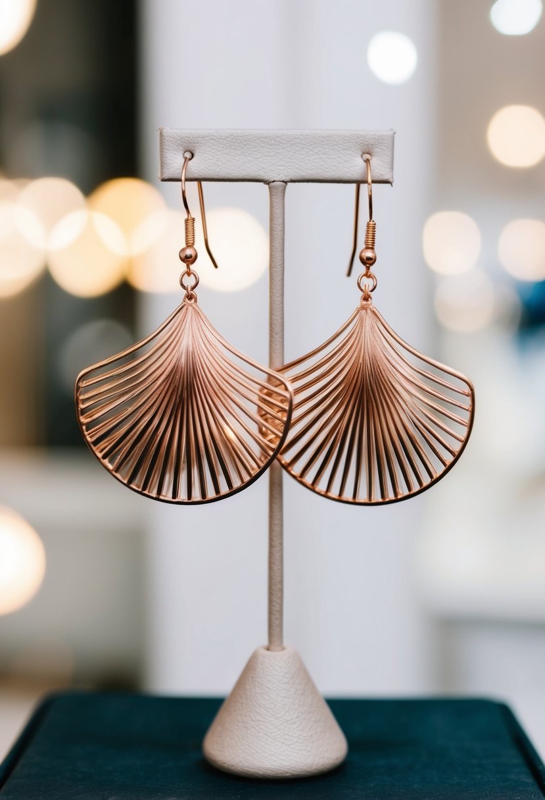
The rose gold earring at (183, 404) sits 22.7 cm from the camera.
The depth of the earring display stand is 23.4 cm.
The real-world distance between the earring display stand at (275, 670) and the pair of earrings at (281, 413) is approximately 4.7 cm.
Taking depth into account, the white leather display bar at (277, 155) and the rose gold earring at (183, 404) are 4.7 cm apart.
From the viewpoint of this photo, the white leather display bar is 23.1 cm away.
